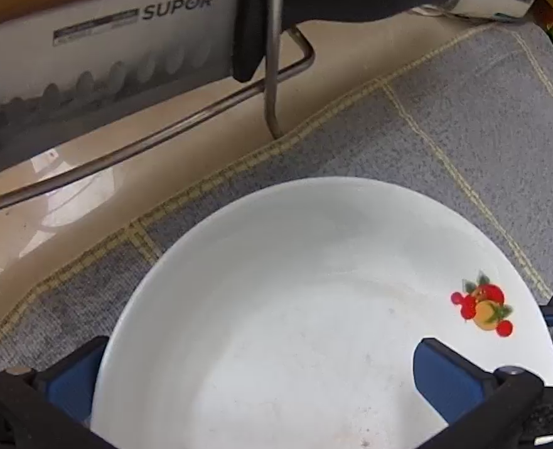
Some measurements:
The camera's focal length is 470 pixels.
Say whether the point at [157, 296] is located less than 35 cm from the camera that shot this.
Answer:
yep
Point to a large SUPOR knife, then give the depth in cm.
Answer:
[34, 73], 9.7 cm
dist the point at [220, 44] to the white plate located at [306, 311] in cm? Tell me briefly.
Answer:
They're about 10.0 cm apart.
